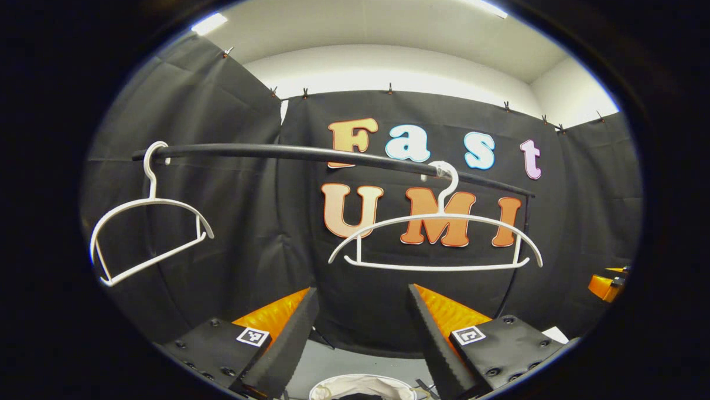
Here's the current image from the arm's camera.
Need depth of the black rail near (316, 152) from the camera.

It's about 21.3 cm away.

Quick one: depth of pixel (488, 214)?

The camera is 82.7 cm from pixel (488, 214).

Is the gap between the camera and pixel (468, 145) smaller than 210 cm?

Yes.

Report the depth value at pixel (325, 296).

I'd say 103.6 cm.

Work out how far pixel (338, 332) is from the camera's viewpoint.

It's 103.9 cm away.

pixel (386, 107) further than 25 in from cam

Yes.

